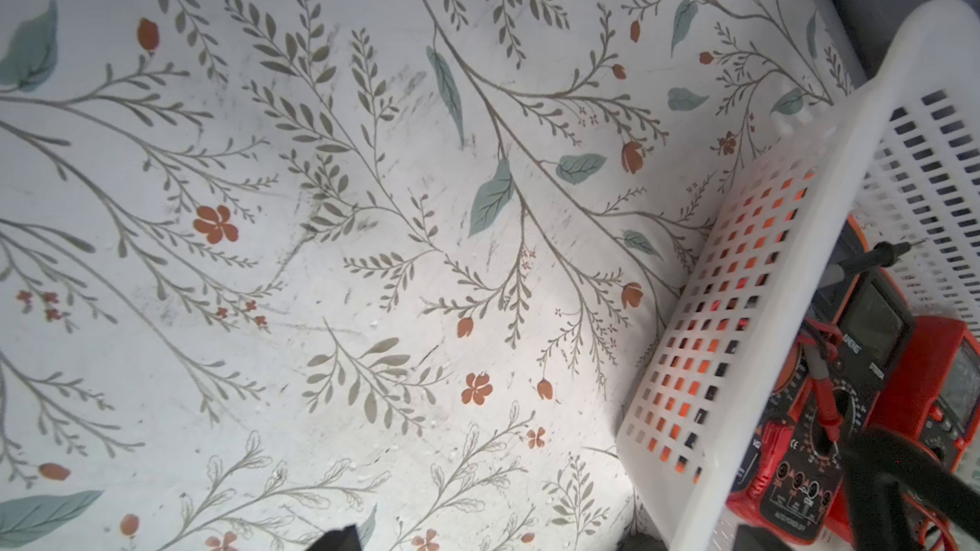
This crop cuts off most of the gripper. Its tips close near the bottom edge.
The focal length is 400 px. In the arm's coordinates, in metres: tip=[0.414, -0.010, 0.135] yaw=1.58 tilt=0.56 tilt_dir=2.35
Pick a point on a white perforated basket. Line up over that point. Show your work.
White perforated basket: at (926, 155)
Going straight down, the gripper lands at: (444, 410)
Offset right in the picture ≈ 0.241 m
Offset up in the picture ≈ 0.124 m
Picture right, in the arm's axes = (cos(yaw), sin(yaw)) = (cos(1.58), sin(1.58)) = (-0.009, 1.000)
Picture up, in the arm's axes = (-sin(yaw), cos(yaw)) = (-1.000, -0.009)
Move = offset right × picture right + offset up × picture up = 0.241 × (-0.009, 1.000) + 0.124 × (-1.000, -0.009) = (-0.126, 0.240) m
Goal = tip + move = (0.414, -0.010) + (-0.126, 0.240) = (0.288, 0.230) m
Distance to move = √((-0.126)² + 0.240²) = 0.271 m
Lined up before moving (within 0.02 m)? 0.271 ≥ 0.02, so no
